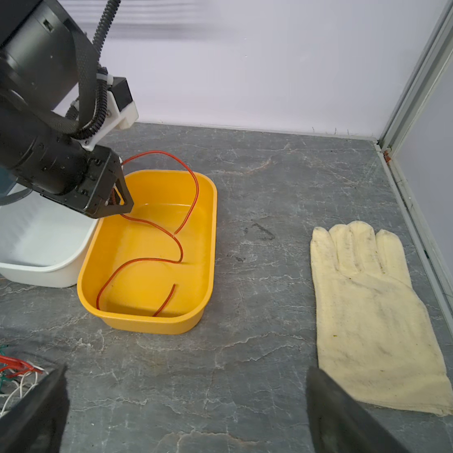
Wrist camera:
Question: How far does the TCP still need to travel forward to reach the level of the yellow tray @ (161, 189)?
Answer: 39.0 cm

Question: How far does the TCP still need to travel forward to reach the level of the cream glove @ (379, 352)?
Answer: 16.2 cm

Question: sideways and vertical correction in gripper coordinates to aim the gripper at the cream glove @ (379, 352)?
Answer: Right by 22.9 cm / down by 18.0 cm

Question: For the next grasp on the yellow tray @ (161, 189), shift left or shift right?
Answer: Left

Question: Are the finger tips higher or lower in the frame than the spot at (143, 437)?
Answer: Higher

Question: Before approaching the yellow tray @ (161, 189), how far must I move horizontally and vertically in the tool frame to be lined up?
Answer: Left by 3.7 cm / down by 7.2 cm

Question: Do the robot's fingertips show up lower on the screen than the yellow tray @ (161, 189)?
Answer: Yes

